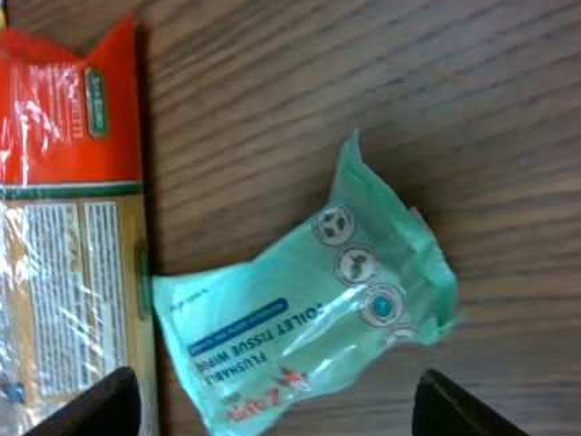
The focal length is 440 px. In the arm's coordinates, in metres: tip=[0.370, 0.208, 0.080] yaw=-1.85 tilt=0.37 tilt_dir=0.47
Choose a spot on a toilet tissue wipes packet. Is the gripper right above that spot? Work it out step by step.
Toilet tissue wipes packet: pixel (299, 322)
Where the gripper would land: (315, 311)
Error right in the image: about -0.006 m
Error up in the image: about -0.004 m
Image right, in the arm's axes = (cos(yaw), sin(yaw)) = (cos(-1.85), sin(-1.85)) = (-0.276, -0.961)
Image up, in the arm's axes = (-sin(yaw), cos(yaw)) = (0.961, -0.276)
Move = error right * image right + error up * image up = -0.006 * (-0.276, -0.961) + (-0.004) * (0.961, -0.276) = (-0.002, 0.007) m
Target = tip + move = (0.370, 0.208) + (-0.002, 0.007) = (0.368, 0.215) m
Length of the move = sqrt((-0.002)^2 + 0.007^2) = 0.007 m
Lined up (within 0.02 m)? 0.007 < 0.02, so yes
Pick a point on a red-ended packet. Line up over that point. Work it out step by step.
Red-ended packet: pixel (34, 139)
Where the gripper would land: (315, 311)
Error right in the image: about -0.101 m
Error up in the image: about 0.056 m
Image right, in the arm's axes = (cos(yaw), sin(yaw)) = (cos(-1.85), sin(-1.85)) = (-0.276, -0.961)
Image up, in the arm's axes = (-sin(yaw), cos(yaw)) = (0.961, -0.276)
Move = error right * image right + error up * image up = -0.101 * (-0.276, -0.961) + 0.056 * (0.961, -0.276) = (0.082, 0.082) m
Target = tip + move = (0.370, 0.208) + (0.082, 0.082) = (0.452, 0.290) m
Length of the move = sqrt(0.082^2 + 0.082^2) = 0.116 m
Lined up before moving (within 0.02 m)? 0.116 >= 0.02, so no
